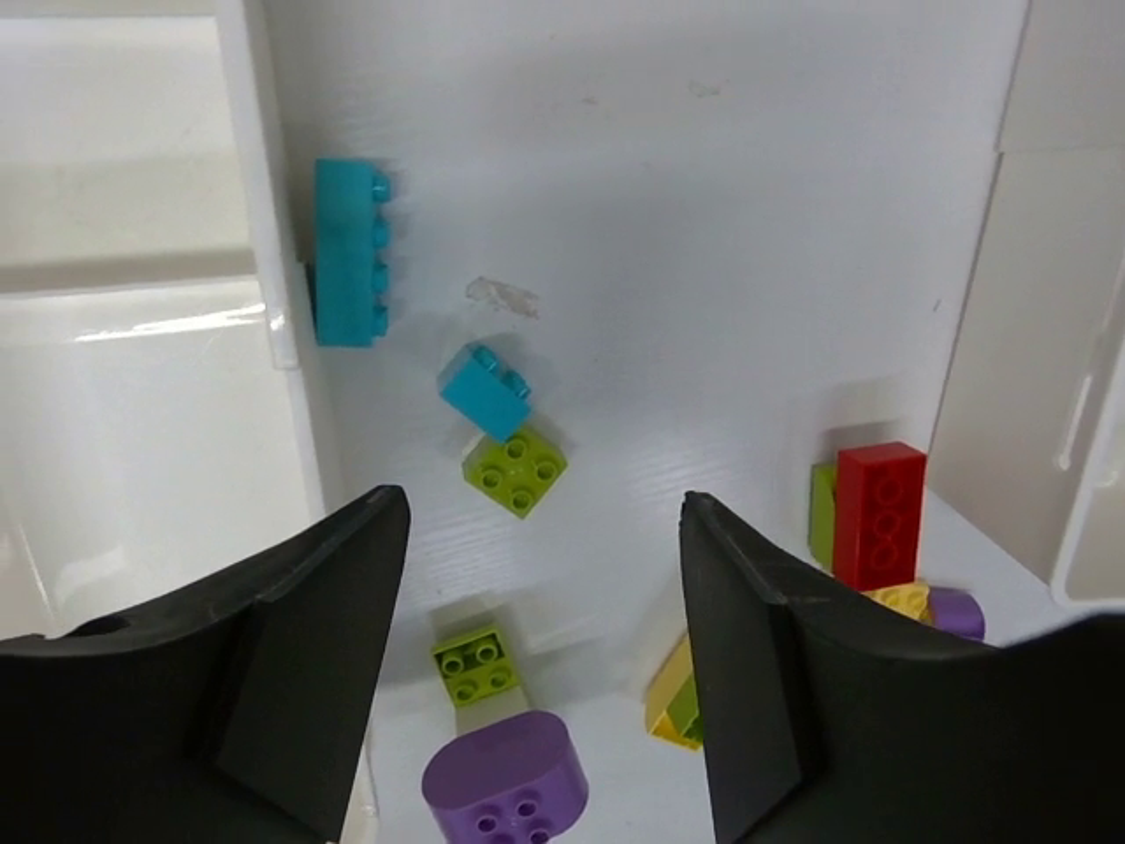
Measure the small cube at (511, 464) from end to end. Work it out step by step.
Real size ≈ 3.4 cm
Edges: (482, 441), (545, 491)
Size in the image = sqrt((545 - 482)^2 + (491 - 441)^2) = 80 px
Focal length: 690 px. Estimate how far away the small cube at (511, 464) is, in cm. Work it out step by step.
Depth = focal length * real size / size in the image = 690 * 3.4 / 80 = 29.3 cm
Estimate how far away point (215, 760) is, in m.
0.072
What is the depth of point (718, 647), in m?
0.113
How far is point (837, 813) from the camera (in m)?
0.068
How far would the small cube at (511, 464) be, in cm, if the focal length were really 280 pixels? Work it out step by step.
Depth = focal length * real size / size in the image = 280 * 3.4 / 80 = 11.9 cm
